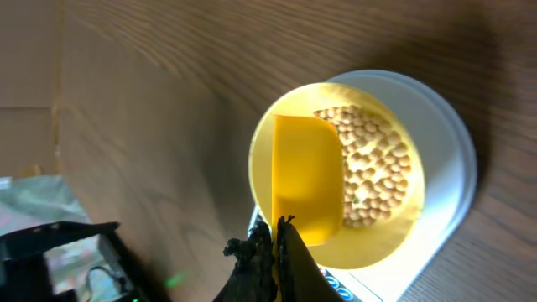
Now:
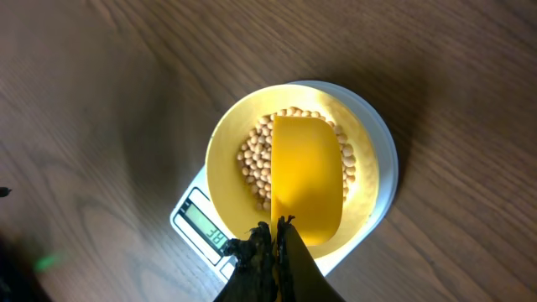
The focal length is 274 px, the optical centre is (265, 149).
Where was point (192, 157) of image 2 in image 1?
hidden
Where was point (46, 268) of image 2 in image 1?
[172, 286]
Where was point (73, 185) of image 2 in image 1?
[176, 214]
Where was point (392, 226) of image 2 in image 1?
[489, 220]
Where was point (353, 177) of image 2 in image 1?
[409, 167]
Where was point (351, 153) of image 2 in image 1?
[398, 142]
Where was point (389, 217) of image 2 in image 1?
[481, 208]
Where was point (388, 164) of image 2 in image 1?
[451, 144]
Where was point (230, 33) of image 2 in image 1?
[265, 51]
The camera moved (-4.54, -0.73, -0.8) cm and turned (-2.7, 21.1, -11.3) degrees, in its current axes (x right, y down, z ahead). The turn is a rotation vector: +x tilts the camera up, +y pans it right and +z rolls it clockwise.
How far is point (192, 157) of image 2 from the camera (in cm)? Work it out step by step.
Match in image 1: hidden, so can't triangulate
Depth by eye ≈ 29.8 cm
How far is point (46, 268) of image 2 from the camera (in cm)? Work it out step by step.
Match in image 1: (172, 286)
Lens distortion: small
Corrected for the turn = (172, 286) rotated by (2.7, -21.1, 11.3) degrees = (8, 266)
Parallax in x = 8 − 46 = -38 px
Pixels from centre = 8 − 265 = -257 px
Depth = (focal length × move right − pixels from centre × move ahead) / parallax = (274 × (-4.54) − (-257) × (-0.8)) / (-38) = (-1243.96 − 205.6) / (-38) = -1449.56 / (-38) = 38.1 cm
